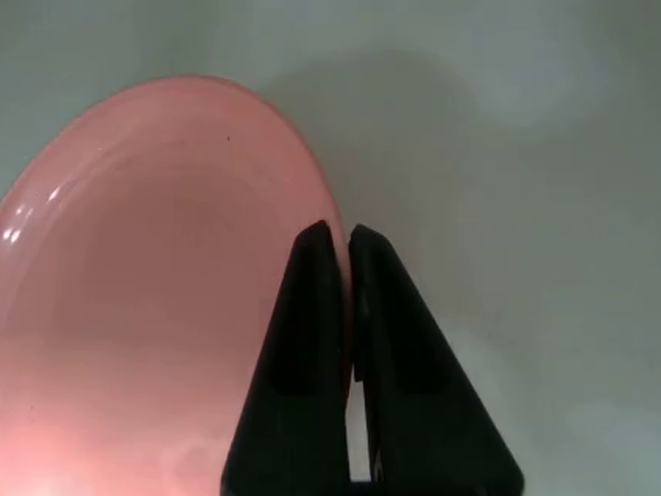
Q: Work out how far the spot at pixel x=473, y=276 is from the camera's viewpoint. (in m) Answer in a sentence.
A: It's about 0.173 meters away.
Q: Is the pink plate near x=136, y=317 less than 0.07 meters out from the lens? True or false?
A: false
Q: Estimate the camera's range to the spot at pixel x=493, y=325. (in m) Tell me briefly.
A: Maybe 0.161 meters.
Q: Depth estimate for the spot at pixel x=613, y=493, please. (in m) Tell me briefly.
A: Looks like 0.129 meters.
